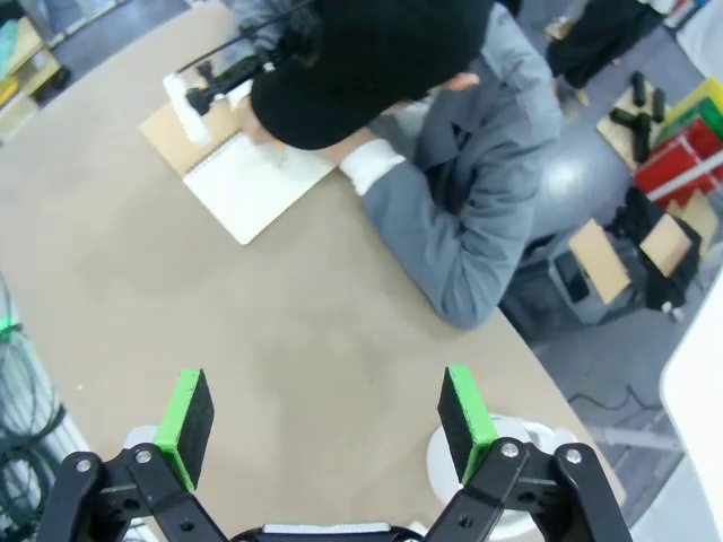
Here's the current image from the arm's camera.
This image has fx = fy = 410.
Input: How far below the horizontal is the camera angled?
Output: 76°.
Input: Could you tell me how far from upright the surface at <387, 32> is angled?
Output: 23°.
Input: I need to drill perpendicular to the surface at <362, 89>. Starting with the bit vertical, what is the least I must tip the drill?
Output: 84°.
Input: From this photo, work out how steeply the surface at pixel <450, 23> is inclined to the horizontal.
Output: 65°.
